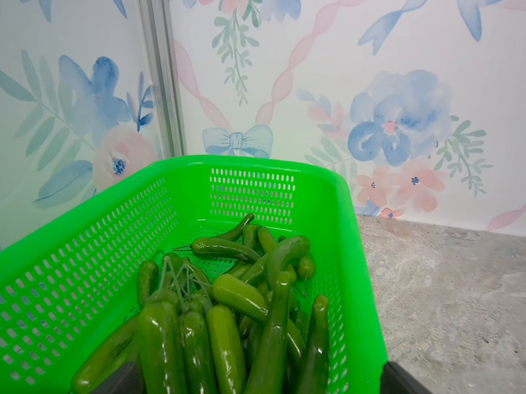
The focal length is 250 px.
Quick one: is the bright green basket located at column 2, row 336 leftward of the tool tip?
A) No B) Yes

B) Yes

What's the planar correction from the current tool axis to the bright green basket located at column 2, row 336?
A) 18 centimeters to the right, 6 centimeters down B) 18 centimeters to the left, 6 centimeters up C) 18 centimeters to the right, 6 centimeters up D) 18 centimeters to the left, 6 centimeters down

D) 18 centimeters to the left, 6 centimeters down

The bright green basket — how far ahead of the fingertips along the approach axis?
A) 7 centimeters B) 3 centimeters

A) 7 centimeters

